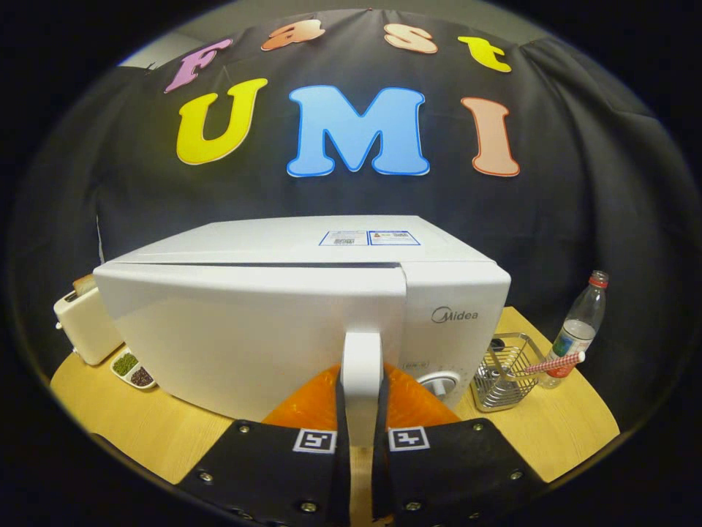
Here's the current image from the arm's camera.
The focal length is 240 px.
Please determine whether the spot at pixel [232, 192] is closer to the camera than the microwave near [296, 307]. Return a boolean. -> false
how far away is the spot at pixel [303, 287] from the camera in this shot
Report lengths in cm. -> approx. 12.7 centimeters
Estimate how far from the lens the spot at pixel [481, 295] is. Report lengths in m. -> approx. 0.120 meters
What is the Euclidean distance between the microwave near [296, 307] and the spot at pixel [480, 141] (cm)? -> approx. 63.2 centimeters
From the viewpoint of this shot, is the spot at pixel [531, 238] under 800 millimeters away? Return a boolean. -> true
